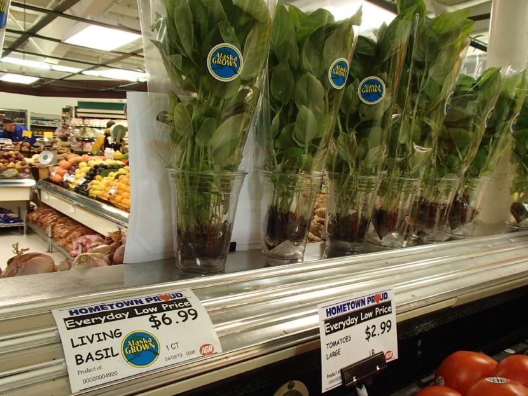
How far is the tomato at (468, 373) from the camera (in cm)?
51.5
